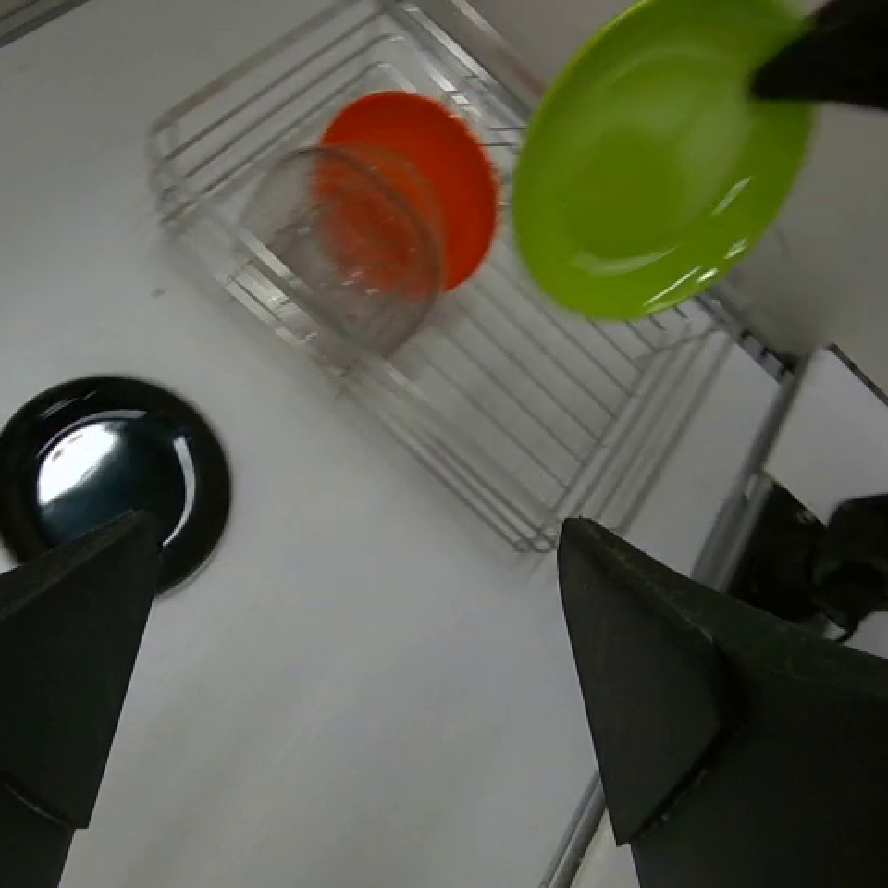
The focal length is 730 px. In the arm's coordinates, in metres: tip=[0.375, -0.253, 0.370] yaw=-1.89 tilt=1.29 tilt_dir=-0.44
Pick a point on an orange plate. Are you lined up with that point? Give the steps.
Orange plate: at (407, 124)
Where the gripper would land if lowered straight down: (167, 670)
Offset right in the image ≈ 0.110 m
Offset up in the image ≈ 0.360 m
Image right, in the arm's axes = (cos(yaw), sin(yaw)) = (cos(-1.89), sin(-1.89)) = (-0.314, -0.949)
Image up, in the arm's axes = (-sin(yaw), cos(yaw)) = (0.949, -0.314)
Move = offset right * image right + offset up * image up = 0.110 * (-0.314, -0.949) + 0.360 * (0.949, -0.314) = (0.307, -0.217) m
New position = tip + move = (0.375, -0.253) + (0.307, -0.217) = (0.682, -0.470) m
Length of the move = sqrt(0.307^2 + (-0.217)^2) = 0.376 m
Lined up (within 0.02 m)? 0.376 >= 0.02, so no
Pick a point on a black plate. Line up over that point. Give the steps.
Black plate: at (100, 448)
Where the gripper would land if lowered straight down: (167, 670)
Offset right in the image ≈ -0.059 m
Offset up in the image ≈ 0.137 m
Image right, in the arm's axes = (cos(yaw), sin(yaw)) = (cos(-1.89), sin(-1.89)) = (-0.314, -0.949)
Image up, in the arm's axes = (-sin(yaw), cos(yaw)) = (0.949, -0.314)
Move = offset right * image right + offset up * image up = -0.059 * (-0.314, -0.949) + 0.137 * (0.949, -0.314) = (0.149, 0.013) m
New position = tip + move = (0.375, -0.253) + (0.149, 0.013) = (0.524, -0.240) m
Length of the move = sqrt(0.149^2 + 0.013^2) = 0.150 m
Lined up before the move (within 0.02 m)? 0.150 >= 0.02, so no
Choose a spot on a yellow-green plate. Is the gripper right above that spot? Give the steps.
Yellow-green plate: at (655, 171)
Where the gripper would land if lowered straight down: (167, 670)
Offset right in the image ≈ 0.175 m
Offset up in the image ≈ 0.214 m
Image right, in the arm's axes = (cos(yaw), sin(yaw)) = (cos(-1.89), sin(-1.89)) = (-0.314, -0.949)
Image up, in the arm's axes = (-sin(yaw), cos(yaw)) = (0.949, -0.314)
Move = offset right * image right + offset up * image up = 0.175 * (-0.314, -0.949) + 0.214 * (0.949, -0.314) = (0.148, -0.233) m
New position = tip + move = (0.375, -0.253) + (0.148, -0.233) = (0.523, -0.486) m
Length of the move = sqrt(0.148^2 + (-0.233)^2) = 0.276 m
Lined up (within 0.02 m)? 0.276 >= 0.02, so no
